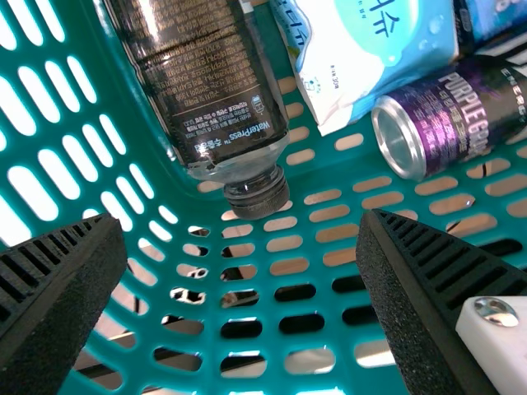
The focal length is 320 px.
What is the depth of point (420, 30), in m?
0.17
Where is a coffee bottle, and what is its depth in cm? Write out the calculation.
Position in the image: (205, 90)
Edges: (159, 119), (271, 71)
Span in pixels = sqrt((271 - 159)**2 + (119 - 71)**2) = 122 px
Actual span ~ 6.0 cm
Depth = focal length * actual span / span in pixels = 320 * 6.0 / 122 = 15.7 cm
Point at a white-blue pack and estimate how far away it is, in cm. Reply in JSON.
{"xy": [386, 50], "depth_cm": 16.8}
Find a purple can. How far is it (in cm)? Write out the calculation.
Position in the image: (454, 115)
Edges: (435, 73), (474, 157)
Span in pixels = sqrt((474 - 435)**2 + (157 - 73)**2) = 93 px
Actual span ~ 5.2 cm
Depth = focal length * actual span / span in pixels = 320 * 5.2 / 93 = 17.9 cm
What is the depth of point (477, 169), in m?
0.20
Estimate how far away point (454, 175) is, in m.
0.20
